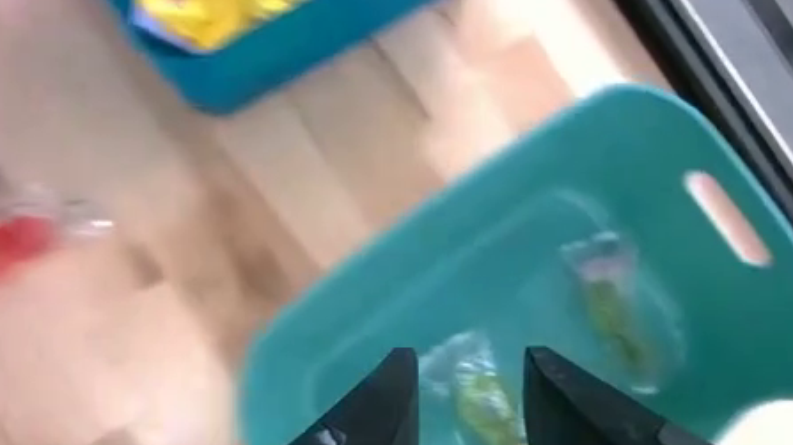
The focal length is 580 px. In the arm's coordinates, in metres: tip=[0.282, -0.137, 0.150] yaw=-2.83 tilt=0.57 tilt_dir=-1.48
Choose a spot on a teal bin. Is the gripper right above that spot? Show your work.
Teal bin: pixel (754, 348)
Where the gripper would land: (406, 389)
Error right in the image ≈ 0.146 m
Error up in the image ≈ 0.017 m
Image right, in the arm's axes = (cos(yaw), sin(yaw)) = (cos(-2.83), sin(-2.83)) = (-0.952, -0.307)
Image up, in the arm's axes = (-sin(yaw), cos(yaw)) = (0.307, -0.952)
Move = error right × image right + error up × image up = 0.146 × (-0.952, -0.307) + 0.017 × (0.307, -0.952) = (-0.134, -0.061) m
Goal = tip + move = (0.282, -0.137) + (-0.134, -0.061) = (0.148, -0.198) m
Distance to move = √((-0.134)² + (-0.061)²) = 0.147 m
Lined up (within 0.02 m)? 0.147 ≥ 0.02, so no
